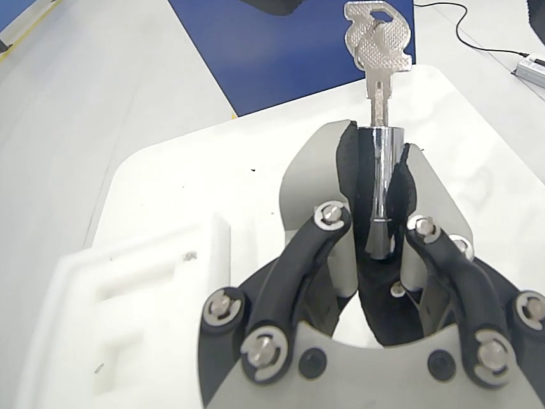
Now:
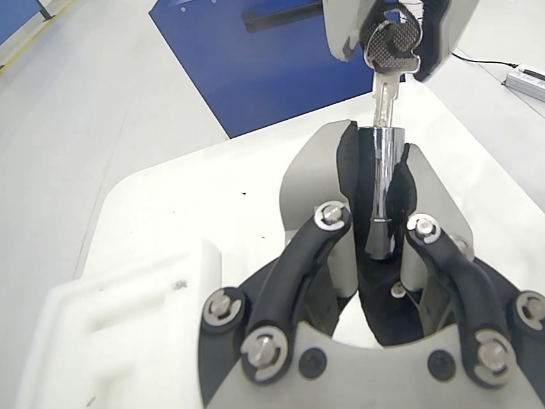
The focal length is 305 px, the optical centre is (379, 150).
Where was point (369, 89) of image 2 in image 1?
hidden
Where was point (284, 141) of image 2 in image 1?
[290, 122]
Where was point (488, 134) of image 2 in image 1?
[496, 124]
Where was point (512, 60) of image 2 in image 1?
[523, 49]
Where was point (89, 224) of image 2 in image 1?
[96, 202]
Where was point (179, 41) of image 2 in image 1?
[189, 16]
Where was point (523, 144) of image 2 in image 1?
[531, 134]
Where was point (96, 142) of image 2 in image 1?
[103, 122]
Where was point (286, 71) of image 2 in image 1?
[297, 50]
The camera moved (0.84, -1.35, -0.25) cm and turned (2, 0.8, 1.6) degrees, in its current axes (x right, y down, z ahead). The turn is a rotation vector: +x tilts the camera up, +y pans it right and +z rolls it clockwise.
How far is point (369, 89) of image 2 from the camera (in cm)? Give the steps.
Same point in image 1: hidden, so can't triangulate
Depth by eye ≈ 64.3 cm
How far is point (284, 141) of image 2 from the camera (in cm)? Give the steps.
Same point in image 1: (290, 122)
Lens distortion: small
Without the rotation = (290, 122) rotated by (-2, -0.8, -1.6) degrees = (285, 135)
Shift in y = 135 - 141 = -6 px, too small to triangulate
Depth by eye ≈ 53.1 cm
